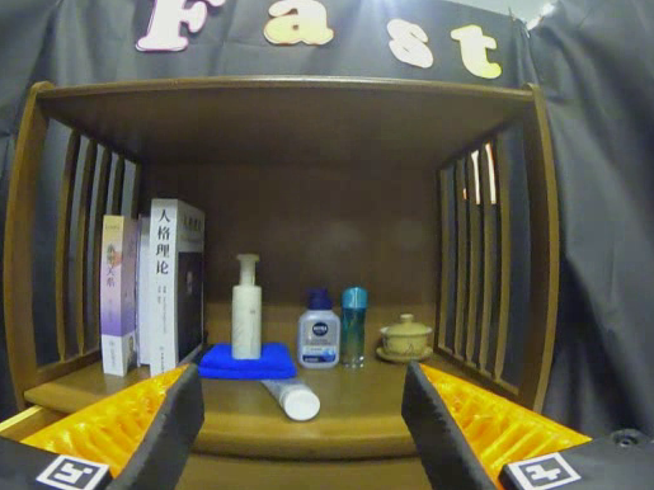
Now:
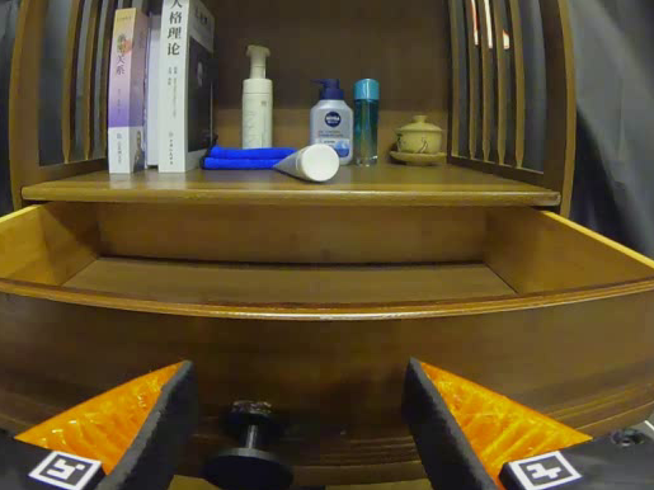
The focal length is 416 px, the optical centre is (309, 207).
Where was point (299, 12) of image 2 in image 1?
[290, 201]
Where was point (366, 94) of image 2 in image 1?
[353, 303]
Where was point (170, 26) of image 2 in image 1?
[159, 241]
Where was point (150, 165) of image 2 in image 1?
[143, 365]
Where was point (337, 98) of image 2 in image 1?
[324, 308]
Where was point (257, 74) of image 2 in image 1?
[246, 281]
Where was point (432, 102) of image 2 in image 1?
[421, 292]
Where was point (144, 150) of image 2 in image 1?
[136, 352]
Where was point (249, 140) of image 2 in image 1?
[239, 345]
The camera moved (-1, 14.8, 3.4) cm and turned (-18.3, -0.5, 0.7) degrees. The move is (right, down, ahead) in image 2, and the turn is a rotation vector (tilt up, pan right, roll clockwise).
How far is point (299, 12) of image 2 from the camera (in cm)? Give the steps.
In image 1: (290, 201)
Lens distortion: too large to triangulate
Depth by eye ~ 63.6 cm
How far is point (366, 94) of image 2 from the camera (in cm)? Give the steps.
In image 1: (353, 303)
Lens distortion: too large to triangulate
Depth by eye ~ 56.7 cm
